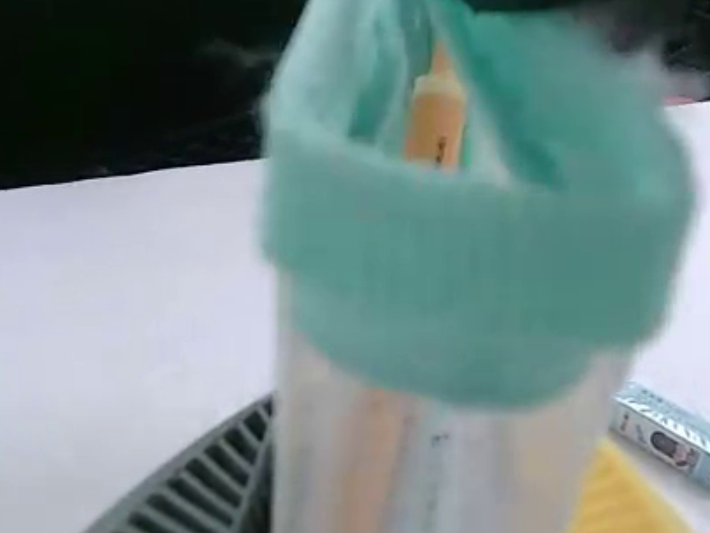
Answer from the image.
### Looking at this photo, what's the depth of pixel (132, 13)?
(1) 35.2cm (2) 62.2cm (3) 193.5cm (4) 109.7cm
(2) 62.2cm

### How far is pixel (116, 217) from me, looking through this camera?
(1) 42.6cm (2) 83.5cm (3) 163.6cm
(1) 42.6cm

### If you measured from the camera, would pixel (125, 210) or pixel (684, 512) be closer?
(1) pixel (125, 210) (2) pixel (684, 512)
(2) pixel (684, 512)

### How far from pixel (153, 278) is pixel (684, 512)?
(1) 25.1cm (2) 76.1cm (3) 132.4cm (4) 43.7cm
(1) 25.1cm

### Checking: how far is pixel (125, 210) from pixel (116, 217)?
0.8cm.

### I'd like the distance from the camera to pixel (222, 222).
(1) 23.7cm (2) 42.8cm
(2) 42.8cm

